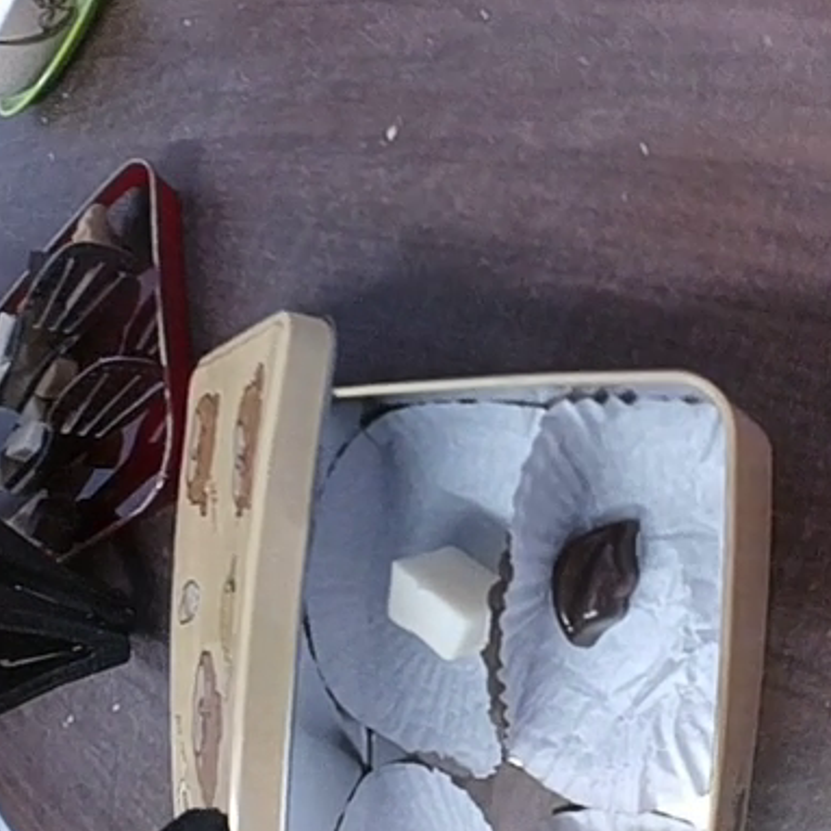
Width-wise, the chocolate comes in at 0.8 inches.
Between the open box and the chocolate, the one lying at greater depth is the chocolate.
